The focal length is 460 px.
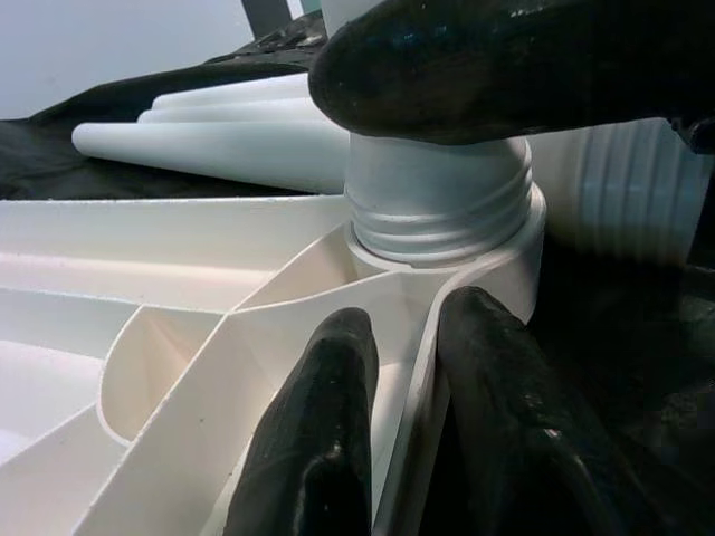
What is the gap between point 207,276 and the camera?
20.0 cm

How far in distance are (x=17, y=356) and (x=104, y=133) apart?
199mm

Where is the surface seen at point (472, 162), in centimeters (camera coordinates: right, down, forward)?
(2.3, -2.2, 9.6)

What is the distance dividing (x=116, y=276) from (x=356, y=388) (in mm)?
191

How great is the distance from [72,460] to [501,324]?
0.398 feet

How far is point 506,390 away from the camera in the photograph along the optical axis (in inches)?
2.52

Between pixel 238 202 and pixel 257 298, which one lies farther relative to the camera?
pixel 238 202

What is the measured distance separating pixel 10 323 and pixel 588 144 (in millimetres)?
226

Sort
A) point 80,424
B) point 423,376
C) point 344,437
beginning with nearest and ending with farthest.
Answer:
point 344,437
point 423,376
point 80,424

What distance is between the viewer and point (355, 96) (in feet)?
0.277

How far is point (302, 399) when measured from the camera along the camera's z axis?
66 mm

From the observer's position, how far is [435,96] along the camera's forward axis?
0.259 ft

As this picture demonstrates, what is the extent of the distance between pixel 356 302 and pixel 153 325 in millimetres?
69

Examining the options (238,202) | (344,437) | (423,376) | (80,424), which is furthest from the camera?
(238,202)

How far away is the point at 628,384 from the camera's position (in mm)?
106

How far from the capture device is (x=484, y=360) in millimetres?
72

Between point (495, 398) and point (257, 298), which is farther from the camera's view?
point (257, 298)

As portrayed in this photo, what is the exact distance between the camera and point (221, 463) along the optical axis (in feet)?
0.380

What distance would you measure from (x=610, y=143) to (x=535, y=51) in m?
0.059

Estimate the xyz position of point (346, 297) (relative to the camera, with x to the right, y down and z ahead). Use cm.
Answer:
(-0.4, 0.7, 11.4)

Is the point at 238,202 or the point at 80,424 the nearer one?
the point at 80,424

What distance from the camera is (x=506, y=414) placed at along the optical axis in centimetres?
6.1

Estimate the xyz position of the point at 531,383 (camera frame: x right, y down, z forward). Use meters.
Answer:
(0.023, 0.016, 0.063)
